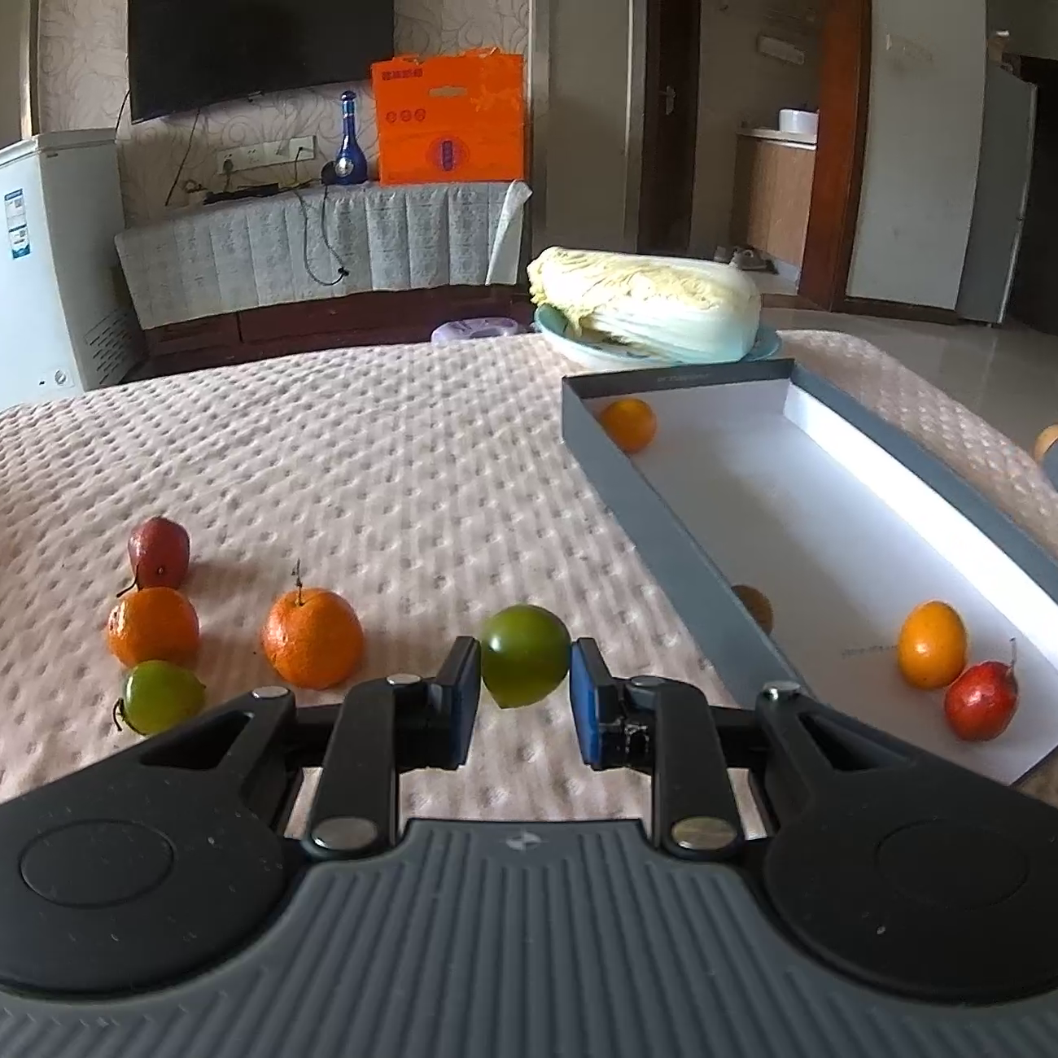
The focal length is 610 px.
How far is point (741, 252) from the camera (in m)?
3.014
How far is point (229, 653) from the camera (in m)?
0.228
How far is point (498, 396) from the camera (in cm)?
42.5
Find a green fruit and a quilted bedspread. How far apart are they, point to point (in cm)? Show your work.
Green fruit: at (525, 666), depth ≈ 14.9 cm
Quilted bedspread: at (382, 455), depth ≈ 35.8 cm
Gap across the image ≈ 11.2 cm
Depth gap = 35.8 - 14.9 = 20.9 cm
Distance = sqrt(gap across the image^2 + depth gap^2) = sqrt(11.2^2 + 20.9^2) = 23.7 cm
